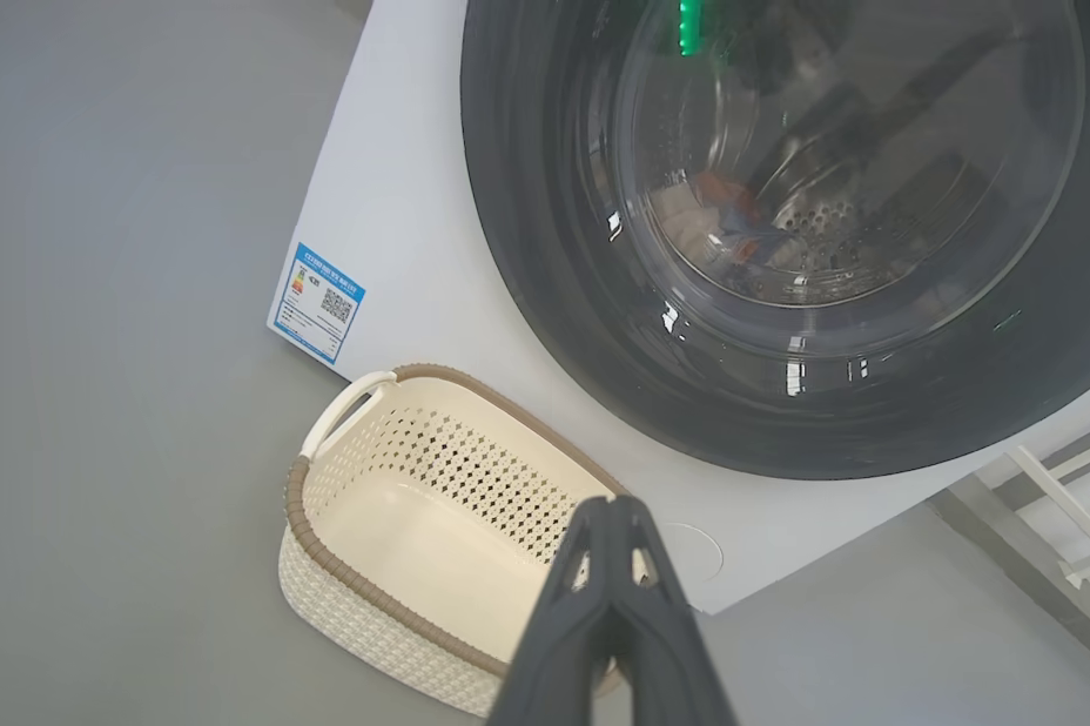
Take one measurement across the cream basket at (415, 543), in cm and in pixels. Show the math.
Physical size ≈ 23.5 cm
Endpoints: (349, 650), (506, 399)
Size in the image = √((506 - 349)² + (650 - 399)²) = 296 px
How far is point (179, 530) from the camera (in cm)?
42.3
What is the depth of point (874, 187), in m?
0.395
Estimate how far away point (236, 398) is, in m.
0.511
